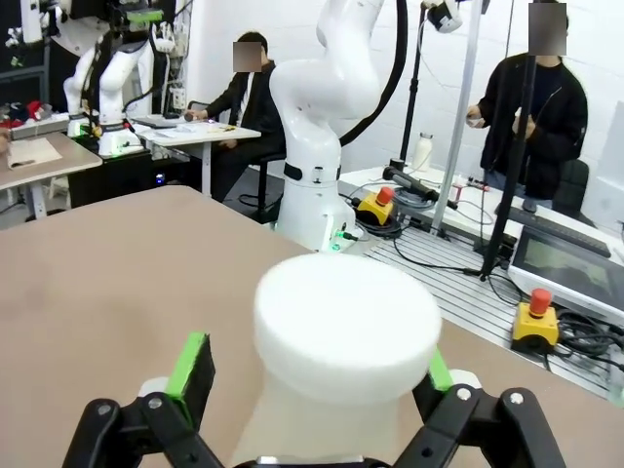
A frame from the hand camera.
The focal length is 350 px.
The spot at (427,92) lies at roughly 2312mm from the camera.
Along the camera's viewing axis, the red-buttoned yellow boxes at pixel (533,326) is 486mm out.
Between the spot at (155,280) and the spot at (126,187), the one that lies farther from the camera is the spot at (126,187).
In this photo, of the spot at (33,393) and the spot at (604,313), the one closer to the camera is the spot at (33,393).
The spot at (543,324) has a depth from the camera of 483mm.
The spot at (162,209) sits 567mm from the camera.
